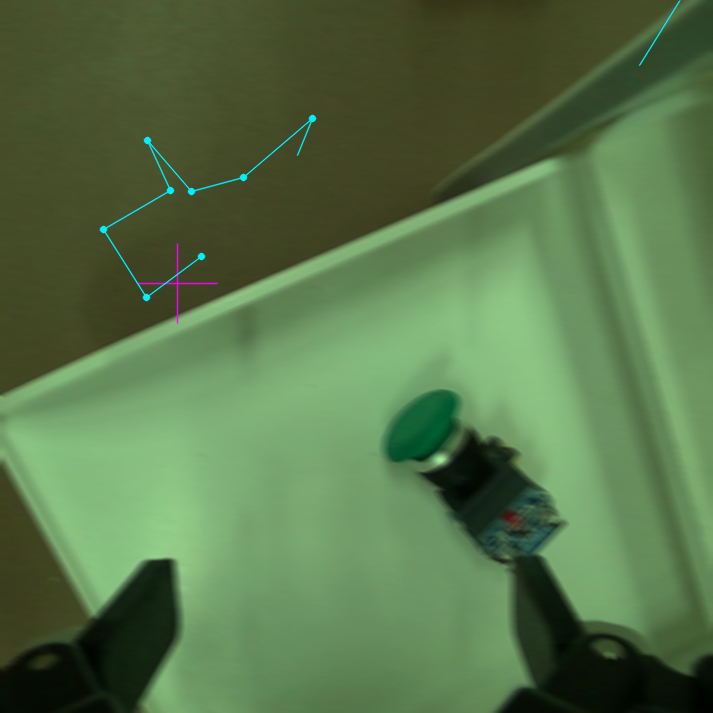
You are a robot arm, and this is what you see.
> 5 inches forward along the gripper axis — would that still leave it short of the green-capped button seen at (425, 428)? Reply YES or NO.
NO
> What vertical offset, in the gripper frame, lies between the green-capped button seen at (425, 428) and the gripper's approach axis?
up 1.0 inches
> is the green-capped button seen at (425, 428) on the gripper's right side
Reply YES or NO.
YES
